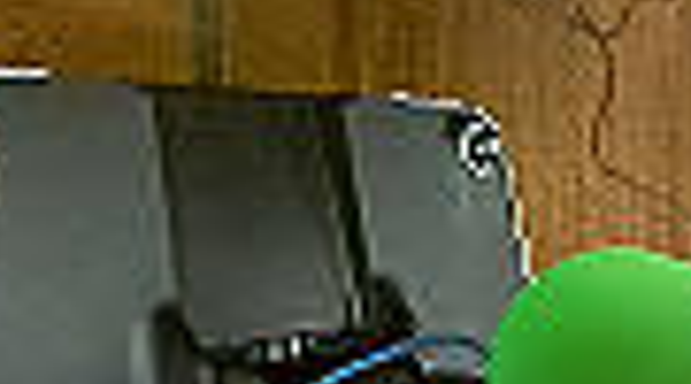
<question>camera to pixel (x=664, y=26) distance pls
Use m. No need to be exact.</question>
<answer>Approx. 1.51 metres</answer>
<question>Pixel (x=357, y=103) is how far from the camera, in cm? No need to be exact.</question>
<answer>Approx. 69 centimetres</answer>
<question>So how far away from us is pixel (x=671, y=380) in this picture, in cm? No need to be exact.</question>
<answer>Approx. 12 centimetres</answer>
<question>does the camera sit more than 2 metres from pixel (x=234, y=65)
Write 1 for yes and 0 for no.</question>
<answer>0</answer>
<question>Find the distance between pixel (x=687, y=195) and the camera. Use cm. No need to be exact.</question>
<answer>Approx. 150 centimetres</answer>
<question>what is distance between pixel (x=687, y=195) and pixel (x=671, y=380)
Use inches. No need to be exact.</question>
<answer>Approx. 61 inches</answer>
